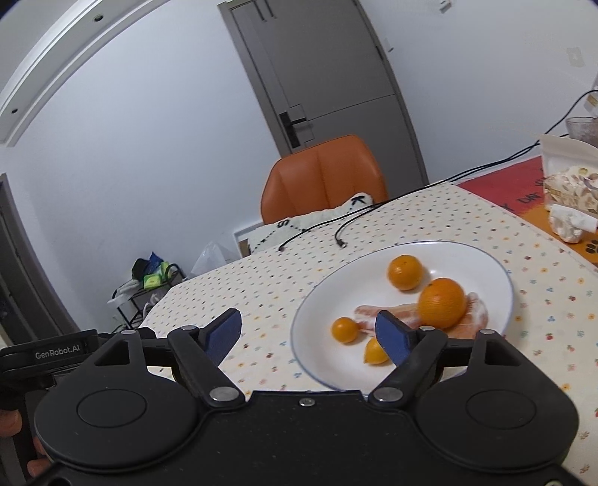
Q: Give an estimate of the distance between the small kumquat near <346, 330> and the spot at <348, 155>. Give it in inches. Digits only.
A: 30
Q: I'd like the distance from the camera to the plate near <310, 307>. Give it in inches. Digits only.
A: 11
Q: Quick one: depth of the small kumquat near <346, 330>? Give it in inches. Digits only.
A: 10
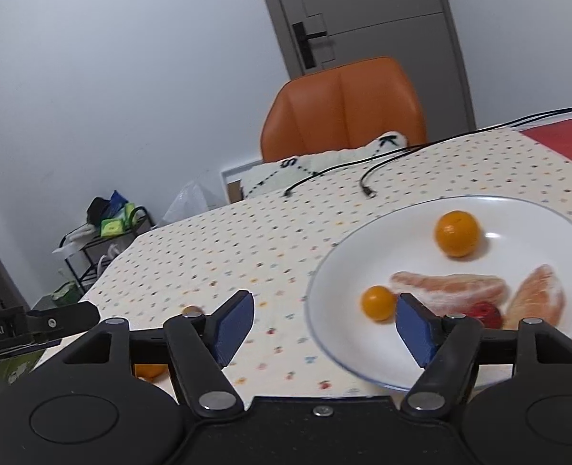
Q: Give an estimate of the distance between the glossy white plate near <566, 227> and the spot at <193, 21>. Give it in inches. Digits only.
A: 71
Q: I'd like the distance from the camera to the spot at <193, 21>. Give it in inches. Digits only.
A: 59
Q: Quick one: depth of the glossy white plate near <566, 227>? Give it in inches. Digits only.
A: 8
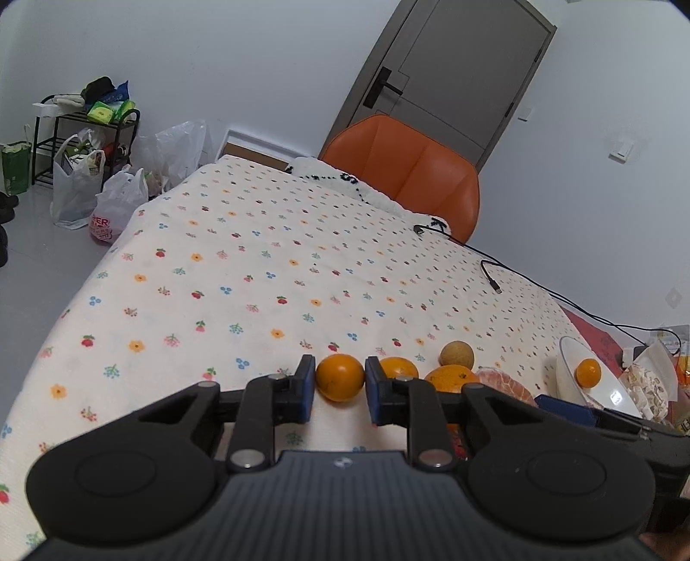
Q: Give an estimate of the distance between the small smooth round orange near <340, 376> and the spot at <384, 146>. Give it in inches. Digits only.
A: 34
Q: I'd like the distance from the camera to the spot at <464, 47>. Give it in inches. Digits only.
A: 49
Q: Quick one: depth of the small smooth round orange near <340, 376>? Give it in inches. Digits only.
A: 6
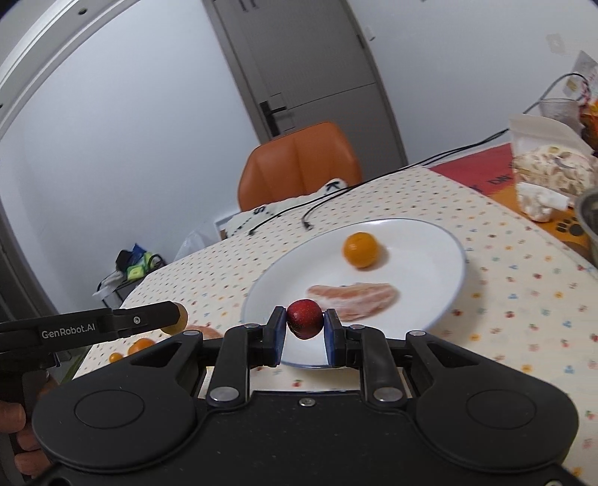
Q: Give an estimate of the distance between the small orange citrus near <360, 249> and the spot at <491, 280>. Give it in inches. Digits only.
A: 5
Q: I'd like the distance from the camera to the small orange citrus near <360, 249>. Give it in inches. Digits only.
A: 11
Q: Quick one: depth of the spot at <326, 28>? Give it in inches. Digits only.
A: 54
